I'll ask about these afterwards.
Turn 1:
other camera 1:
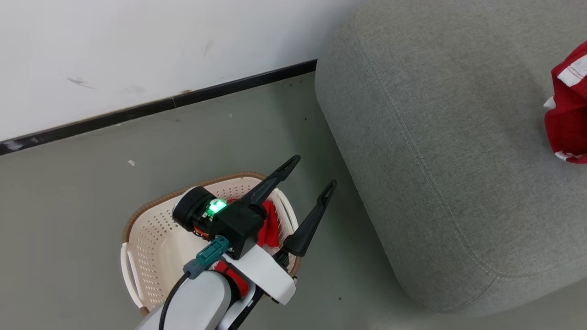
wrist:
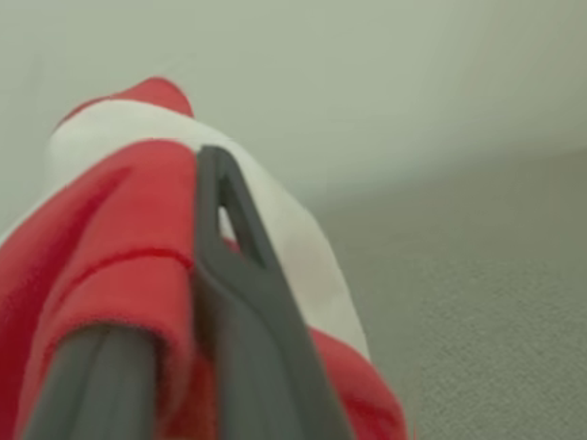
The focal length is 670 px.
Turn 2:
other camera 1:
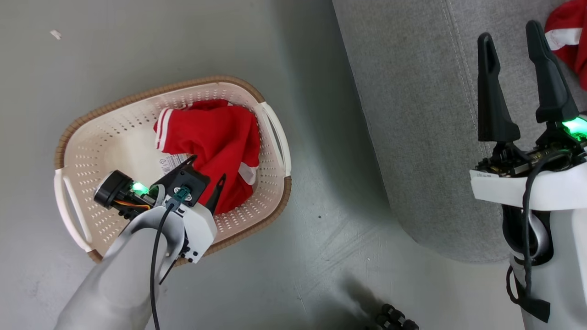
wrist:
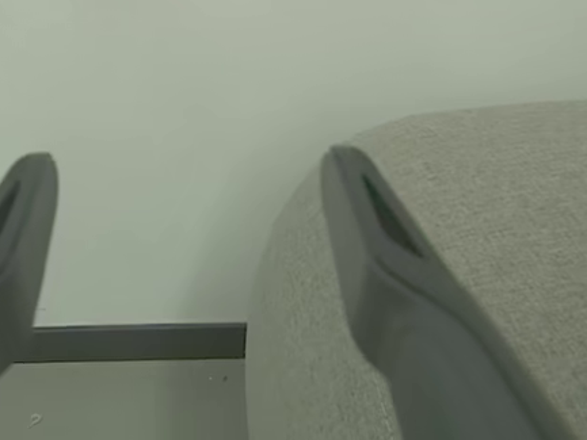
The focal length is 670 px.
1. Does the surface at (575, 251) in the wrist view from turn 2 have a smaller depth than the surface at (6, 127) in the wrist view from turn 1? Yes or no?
Yes
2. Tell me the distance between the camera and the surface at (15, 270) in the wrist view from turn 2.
8.2 cm
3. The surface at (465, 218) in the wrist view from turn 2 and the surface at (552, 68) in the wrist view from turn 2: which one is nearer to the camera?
The surface at (465, 218) in the wrist view from turn 2
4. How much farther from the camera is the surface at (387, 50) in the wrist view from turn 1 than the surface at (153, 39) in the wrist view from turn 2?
18.2 cm
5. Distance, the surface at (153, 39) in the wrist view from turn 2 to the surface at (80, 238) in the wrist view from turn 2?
18.8 cm
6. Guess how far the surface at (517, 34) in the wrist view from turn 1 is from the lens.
66.4 cm
